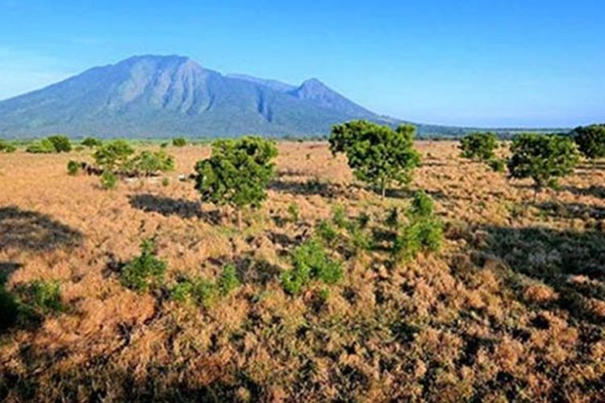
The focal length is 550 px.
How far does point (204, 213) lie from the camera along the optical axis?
99.3 feet

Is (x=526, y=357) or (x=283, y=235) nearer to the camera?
(x=526, y=357)

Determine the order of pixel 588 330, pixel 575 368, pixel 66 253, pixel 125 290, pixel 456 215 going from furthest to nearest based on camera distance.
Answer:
pixel 456 215, pixel 66 253, pixel 125 290, pixel 588 330, pixel 575 368

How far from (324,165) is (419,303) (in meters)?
46.2

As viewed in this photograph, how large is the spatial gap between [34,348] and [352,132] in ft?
133

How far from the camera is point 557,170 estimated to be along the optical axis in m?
32.1

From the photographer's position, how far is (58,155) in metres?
79.6

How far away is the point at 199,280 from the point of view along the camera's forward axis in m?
16.0

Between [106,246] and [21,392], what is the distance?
452 inches

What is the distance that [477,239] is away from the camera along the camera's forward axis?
71.5 ft

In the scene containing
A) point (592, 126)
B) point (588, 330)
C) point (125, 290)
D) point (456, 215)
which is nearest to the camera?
point (588, 330)

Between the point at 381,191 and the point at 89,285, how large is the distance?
2535cm

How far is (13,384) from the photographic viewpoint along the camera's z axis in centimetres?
1063

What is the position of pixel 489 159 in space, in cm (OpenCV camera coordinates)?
(2132, -484, 6288)

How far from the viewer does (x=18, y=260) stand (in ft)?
62.4

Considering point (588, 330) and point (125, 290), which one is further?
point (125, 290)

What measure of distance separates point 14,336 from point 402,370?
8806 millimetres

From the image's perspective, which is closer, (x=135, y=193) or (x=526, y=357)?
(x=526, y=357)

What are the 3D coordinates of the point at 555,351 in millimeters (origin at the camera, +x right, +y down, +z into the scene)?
(5331, 3154, 11609)

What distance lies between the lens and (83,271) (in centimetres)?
1739

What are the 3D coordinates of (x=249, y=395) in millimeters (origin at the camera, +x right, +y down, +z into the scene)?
(-965, 3545, 10062)

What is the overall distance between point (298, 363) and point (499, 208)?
21.9 m

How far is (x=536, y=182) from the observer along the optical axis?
3269 cm
